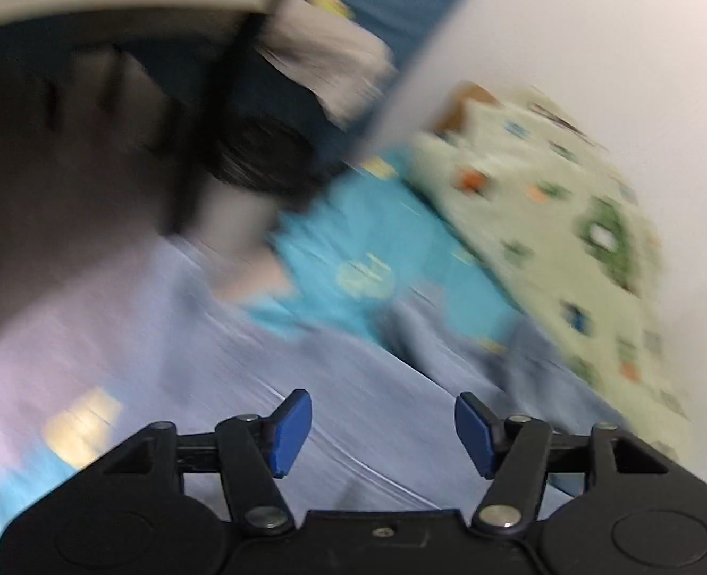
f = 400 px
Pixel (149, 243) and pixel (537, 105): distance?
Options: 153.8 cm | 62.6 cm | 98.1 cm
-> 98.1 cm
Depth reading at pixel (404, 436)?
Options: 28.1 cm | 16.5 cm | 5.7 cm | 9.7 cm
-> 28.1 cm
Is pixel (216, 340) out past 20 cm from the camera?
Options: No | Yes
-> Yes
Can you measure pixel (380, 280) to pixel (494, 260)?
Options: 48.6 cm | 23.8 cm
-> 23.8 cm
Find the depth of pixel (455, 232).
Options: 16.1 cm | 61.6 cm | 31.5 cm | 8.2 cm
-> 61.6 cm
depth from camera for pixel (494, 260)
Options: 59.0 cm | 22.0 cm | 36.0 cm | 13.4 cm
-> 59.0 cm
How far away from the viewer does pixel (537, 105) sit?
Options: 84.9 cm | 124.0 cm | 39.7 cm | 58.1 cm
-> 84.9 cm
